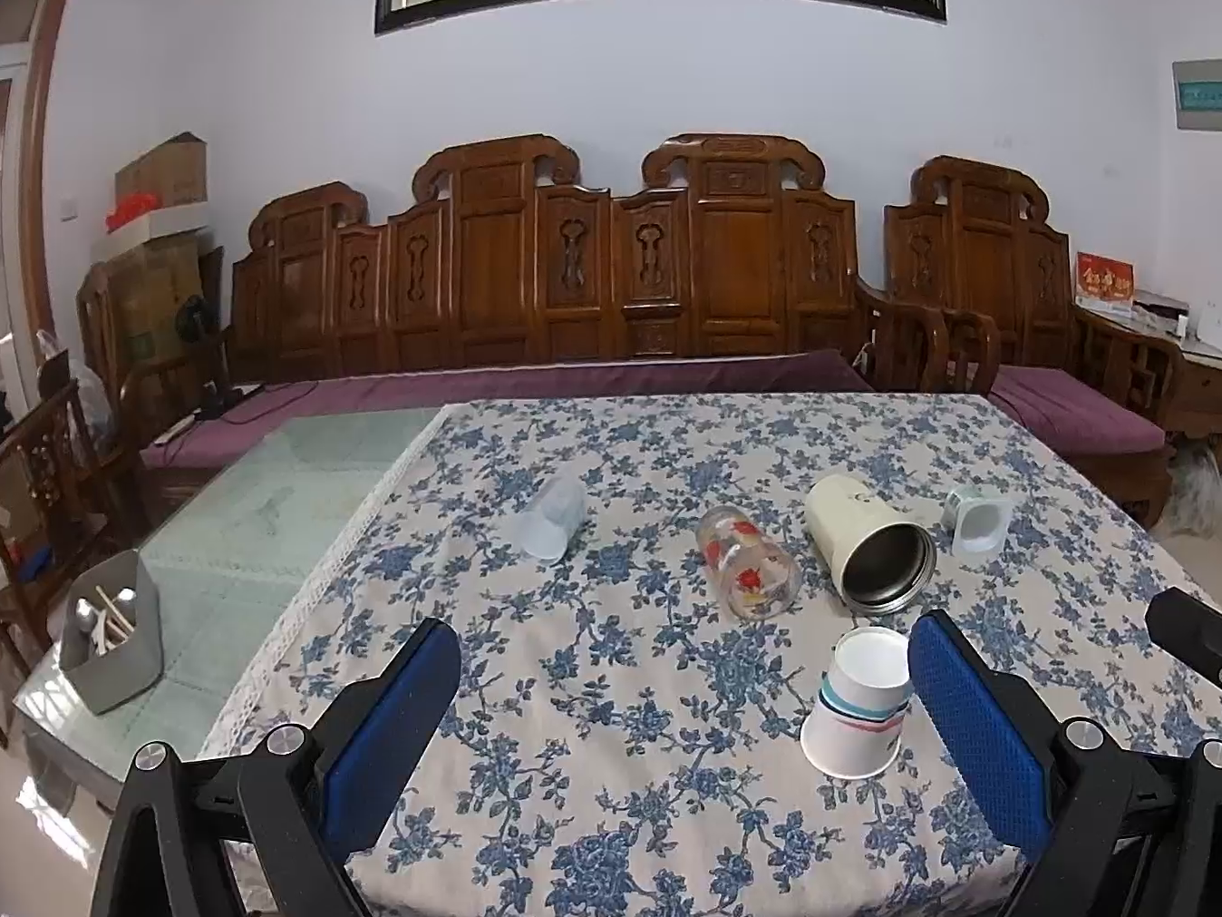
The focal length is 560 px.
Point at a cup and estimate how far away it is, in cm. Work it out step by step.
Position in the image: (886, 584)
Opposite edges: (833, 583), (890, 507)
Span in pixels = √((890 − 833)² + (583 − 507)²) = 95 px
Physical span ≈ 7.9 cm
Distance from the camera = focal length × physical span / span in pixels = 560 × 7.9 / 95 = 46.6 cm
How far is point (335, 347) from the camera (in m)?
1.513
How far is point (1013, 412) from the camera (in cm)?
111.1
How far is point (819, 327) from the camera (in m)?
1.540
